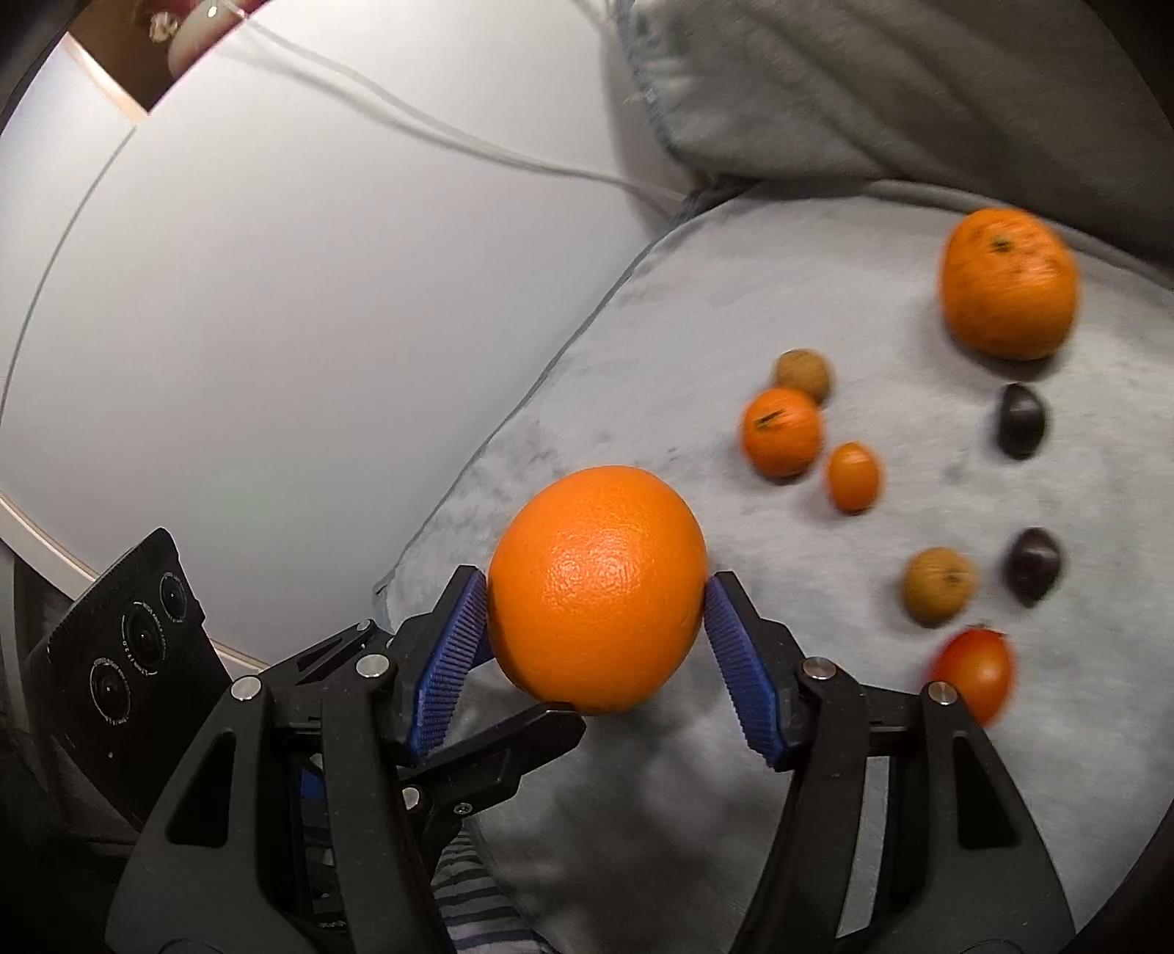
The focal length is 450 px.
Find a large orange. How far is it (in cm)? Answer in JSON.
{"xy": [596, 574], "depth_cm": 10.6}
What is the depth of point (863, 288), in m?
0.201
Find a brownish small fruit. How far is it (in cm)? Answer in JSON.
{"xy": [939, 584], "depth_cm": 10.4}
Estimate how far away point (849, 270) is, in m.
0.213
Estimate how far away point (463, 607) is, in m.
0.098
